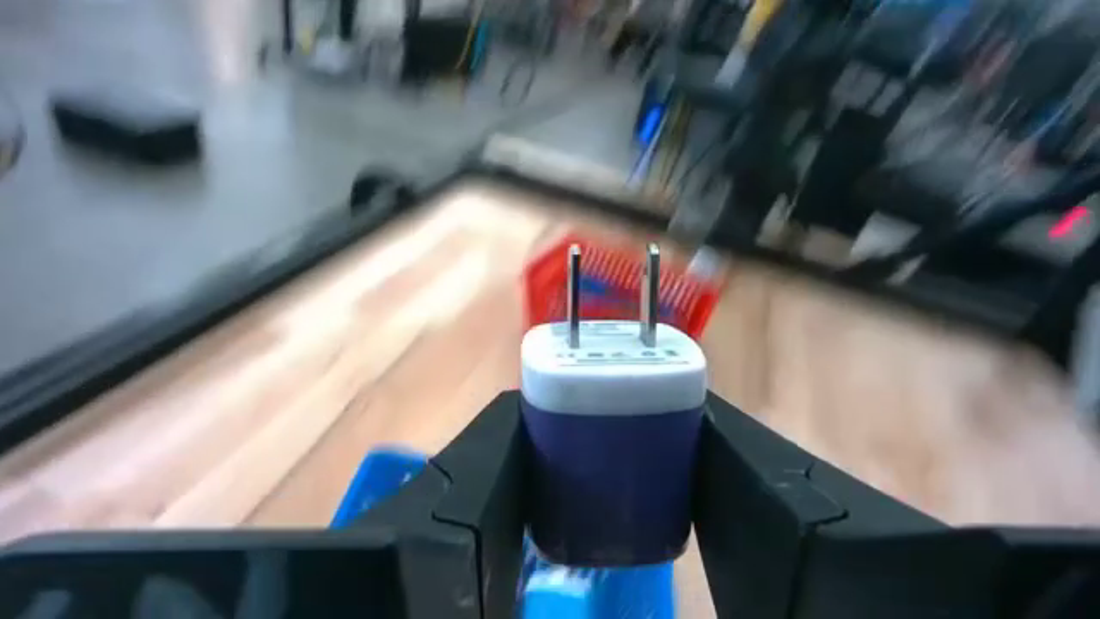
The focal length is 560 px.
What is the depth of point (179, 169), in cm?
245.3
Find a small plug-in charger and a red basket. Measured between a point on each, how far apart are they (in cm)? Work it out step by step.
Small plug-in charger: at (612, 386), depth ≈ 8.4 cm
Red basket: at (612, 265), depth ≈ 52.6 cm
Offset across the image ≈ 7.3 cm
Depth offset = 52.6 - 8.4 = 44.2 cm
Total distance = √(offset across the image² + depth offset²) = √(7.3² + 44.2²) = 44.8 cm
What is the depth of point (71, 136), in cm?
244.3
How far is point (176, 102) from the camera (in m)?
3.07
